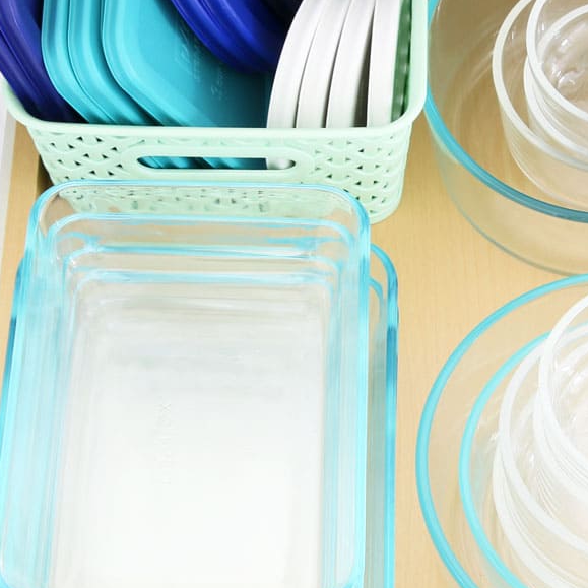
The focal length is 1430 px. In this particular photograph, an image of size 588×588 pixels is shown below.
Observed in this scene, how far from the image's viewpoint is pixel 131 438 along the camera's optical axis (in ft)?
2.48

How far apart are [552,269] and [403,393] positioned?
4.6 inches

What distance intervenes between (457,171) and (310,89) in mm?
129

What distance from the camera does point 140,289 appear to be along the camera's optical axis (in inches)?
31.7

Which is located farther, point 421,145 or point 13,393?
point 421,145

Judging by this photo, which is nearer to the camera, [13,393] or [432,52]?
[13,393]

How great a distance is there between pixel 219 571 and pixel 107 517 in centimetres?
6

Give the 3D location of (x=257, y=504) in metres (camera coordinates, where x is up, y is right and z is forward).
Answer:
(-0.11, -0.02, 0.73)

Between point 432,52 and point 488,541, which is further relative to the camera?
point 432,52

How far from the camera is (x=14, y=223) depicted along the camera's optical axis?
847 millimetres

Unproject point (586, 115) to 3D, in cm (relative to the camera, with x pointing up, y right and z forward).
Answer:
(10, 16, 77)

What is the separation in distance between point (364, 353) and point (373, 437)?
6 cm

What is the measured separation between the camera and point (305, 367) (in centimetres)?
78

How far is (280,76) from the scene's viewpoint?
0.75 m

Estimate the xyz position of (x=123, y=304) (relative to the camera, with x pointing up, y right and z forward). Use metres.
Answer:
(-0.01, -0.09, 0.80)

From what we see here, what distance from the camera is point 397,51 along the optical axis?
30.4 inches

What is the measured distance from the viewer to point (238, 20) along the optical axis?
2.57ft

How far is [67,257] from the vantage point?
0.80 metres

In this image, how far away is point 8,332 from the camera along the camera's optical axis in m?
0.81

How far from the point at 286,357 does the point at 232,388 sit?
0.11ft

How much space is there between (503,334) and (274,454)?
15cm
